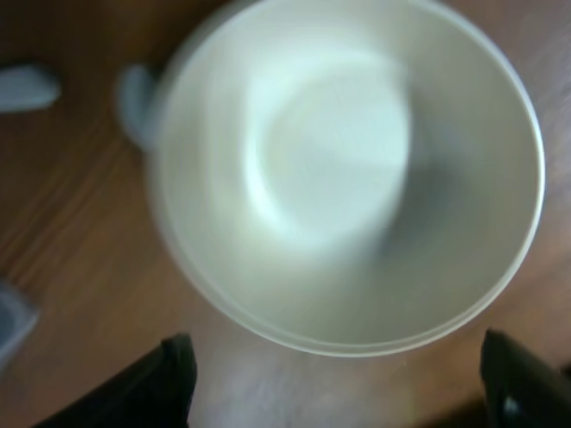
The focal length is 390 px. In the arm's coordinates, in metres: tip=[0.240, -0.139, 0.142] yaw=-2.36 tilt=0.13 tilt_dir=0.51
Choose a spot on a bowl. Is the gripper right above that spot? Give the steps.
Bowl: at (346, 156)
Spot straight below the gripper: (360, 174)
Offset right in the image ≈ -0.008 m
Offset up in the image ≈ 0.011 m
Image right, in the arm's axes = (cos(yaw), sin(yaw)) = (cos(-2.36), sin(-2.36)) = (-0.710, -0.704)
Image up, in the arm's axes = (-sin(yaw), cos(yaw)) = (0.704, -0.710)
Move = offset right × image right + offset up × image up = -0.008 × (-0.710, -0.704) + 0.011 × (0.704, -0.710) = (0.013, -0.002) m
New position = tip + move = (0.240, -0.139) + (0.013, -0.002) = (0.253, -0.141) m
Length of the move = √(0.013² + (-0.002)²) = 0.013 m
Lined up (within 0.02 m)? 0.013 < 0.02, so yes
